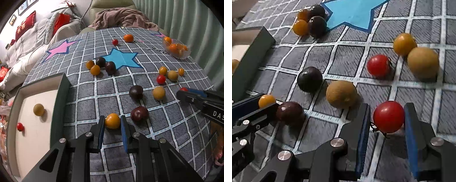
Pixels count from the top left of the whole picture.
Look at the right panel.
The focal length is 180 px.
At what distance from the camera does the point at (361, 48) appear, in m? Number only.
0.185

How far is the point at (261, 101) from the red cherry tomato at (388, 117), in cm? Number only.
14.3

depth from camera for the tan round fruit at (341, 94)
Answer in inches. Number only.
5.8

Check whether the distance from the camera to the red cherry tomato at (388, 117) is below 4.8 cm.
No.

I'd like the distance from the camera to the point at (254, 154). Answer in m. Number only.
0.187

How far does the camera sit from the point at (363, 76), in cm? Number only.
16.9

